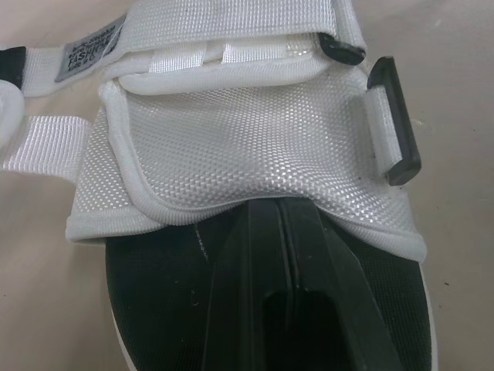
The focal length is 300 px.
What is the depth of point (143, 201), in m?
0.087
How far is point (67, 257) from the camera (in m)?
0.098
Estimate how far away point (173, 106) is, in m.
0.103
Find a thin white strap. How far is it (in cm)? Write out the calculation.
Location: (47, 146)
Endpoints: (39, 174), (48, 116)
Size in the image = √((48 − 39)² + (174 − 116)²) = 59 px
Real size ≈ 2.2 cm
Distance = focal length × real size ÷ size in the image = 300 × 2.2 ÷ 59 = 11.2 cm
